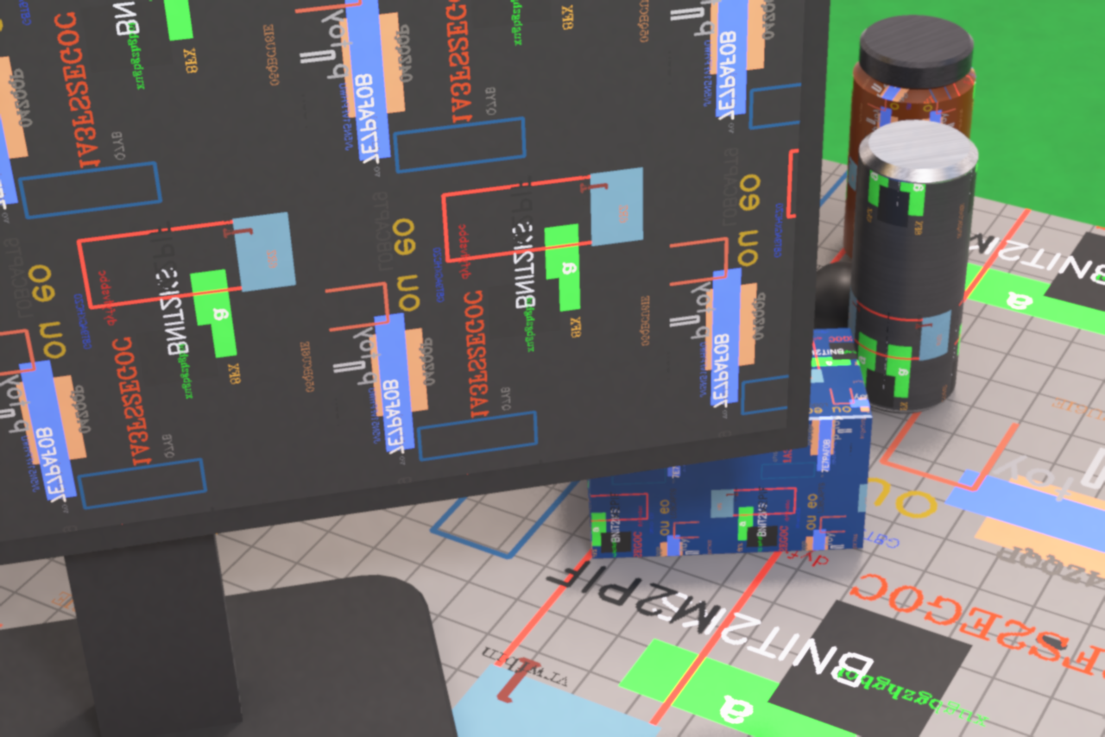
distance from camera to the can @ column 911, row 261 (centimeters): 97.0
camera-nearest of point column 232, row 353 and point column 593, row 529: point column 232, row 353
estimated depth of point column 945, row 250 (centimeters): 96.9
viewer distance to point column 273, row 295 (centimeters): 73.2
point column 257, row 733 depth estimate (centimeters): 84.8
